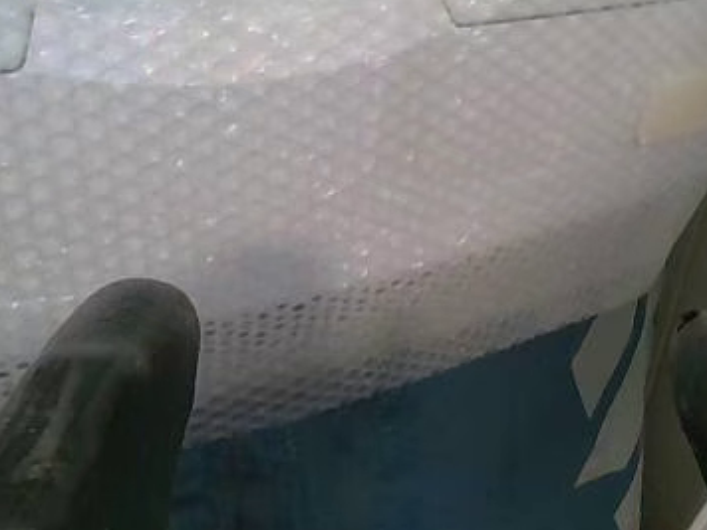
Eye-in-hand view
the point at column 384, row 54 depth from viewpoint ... 0.283 metres
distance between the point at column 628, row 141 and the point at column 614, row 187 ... 0.025 metres
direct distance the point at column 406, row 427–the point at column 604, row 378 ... 0.148 metres
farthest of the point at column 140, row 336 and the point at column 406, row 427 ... the point at column 406, row 427
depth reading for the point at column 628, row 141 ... 0.379 metres
